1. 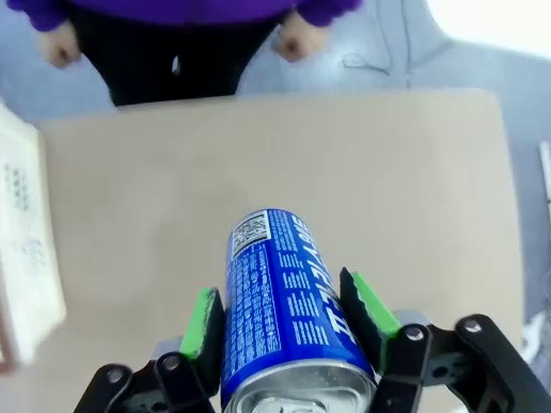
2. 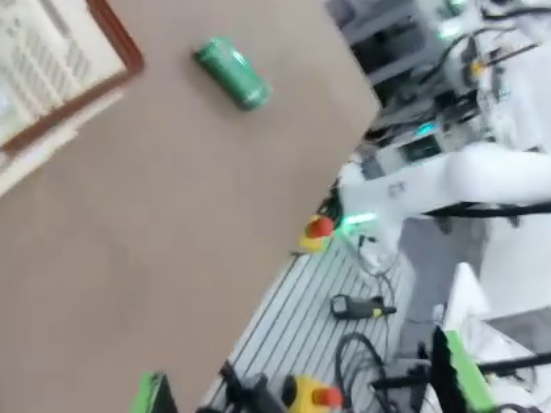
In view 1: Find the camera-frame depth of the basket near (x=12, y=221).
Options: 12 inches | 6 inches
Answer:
12 inches
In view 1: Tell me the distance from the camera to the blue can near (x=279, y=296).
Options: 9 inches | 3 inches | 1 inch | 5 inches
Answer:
5 inches
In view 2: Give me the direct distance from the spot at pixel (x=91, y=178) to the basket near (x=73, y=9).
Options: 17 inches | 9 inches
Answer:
9 inches
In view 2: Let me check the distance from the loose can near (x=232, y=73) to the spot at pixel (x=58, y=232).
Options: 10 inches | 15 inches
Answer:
15 inches
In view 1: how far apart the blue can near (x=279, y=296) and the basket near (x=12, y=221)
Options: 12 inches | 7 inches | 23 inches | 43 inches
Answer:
12 inches
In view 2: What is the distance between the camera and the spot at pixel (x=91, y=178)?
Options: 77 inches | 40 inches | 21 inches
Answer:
21 inches
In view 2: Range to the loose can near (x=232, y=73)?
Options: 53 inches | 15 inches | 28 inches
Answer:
28 inches
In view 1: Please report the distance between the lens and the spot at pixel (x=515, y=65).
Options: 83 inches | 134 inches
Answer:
83 inches
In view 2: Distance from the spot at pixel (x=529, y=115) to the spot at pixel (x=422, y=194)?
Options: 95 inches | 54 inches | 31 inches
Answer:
95 inches
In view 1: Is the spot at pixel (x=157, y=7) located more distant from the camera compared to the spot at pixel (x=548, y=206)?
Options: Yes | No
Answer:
No
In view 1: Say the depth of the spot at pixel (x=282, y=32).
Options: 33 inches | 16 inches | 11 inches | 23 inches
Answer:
23 inches
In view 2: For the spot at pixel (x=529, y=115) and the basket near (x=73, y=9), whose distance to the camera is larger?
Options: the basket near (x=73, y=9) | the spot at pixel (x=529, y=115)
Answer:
the spot at pixel (x=529, y=115)
